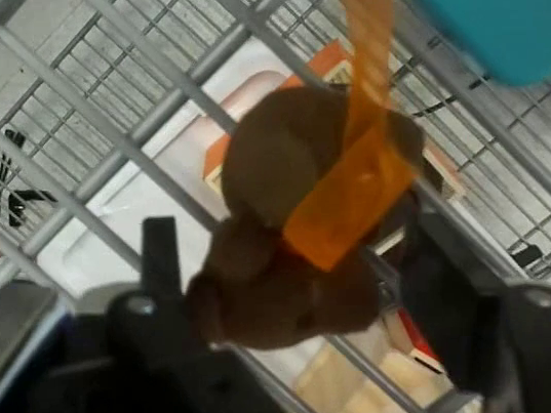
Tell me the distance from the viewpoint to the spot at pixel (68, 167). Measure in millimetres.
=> 927 millimetres.
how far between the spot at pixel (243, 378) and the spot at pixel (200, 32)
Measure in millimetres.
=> 794 millimetres.
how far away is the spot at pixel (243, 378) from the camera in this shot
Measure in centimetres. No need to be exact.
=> 10 centimetres.
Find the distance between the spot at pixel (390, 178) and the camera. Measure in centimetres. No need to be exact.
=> 15 centimetres.
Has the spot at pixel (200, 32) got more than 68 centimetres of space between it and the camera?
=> Yes.
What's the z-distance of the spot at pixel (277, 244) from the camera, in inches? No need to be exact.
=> 6 inches.
